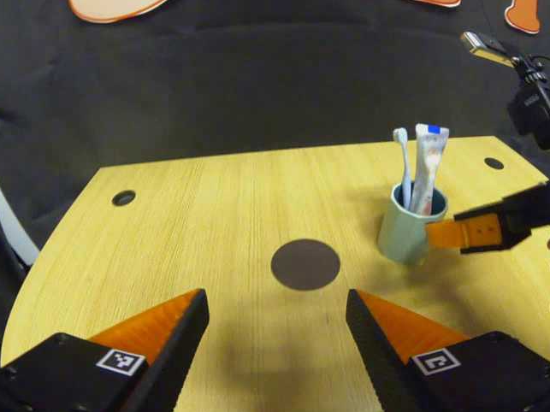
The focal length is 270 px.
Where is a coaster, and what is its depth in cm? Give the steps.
Position in the image: (305, 264)
Edges: (270, 264), (340, 264)
Apparent span = 340 - 270 = 70 px
Actual span ~ 9.1 cm
Distance = focal length * actual span / apparent span = 270 * 9.1 / 70 = 35.1 cm
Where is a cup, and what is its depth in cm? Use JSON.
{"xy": [402, 238], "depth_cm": 30.4}
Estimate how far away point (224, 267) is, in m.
0.34
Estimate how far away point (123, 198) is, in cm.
47.9
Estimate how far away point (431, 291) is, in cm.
27.6
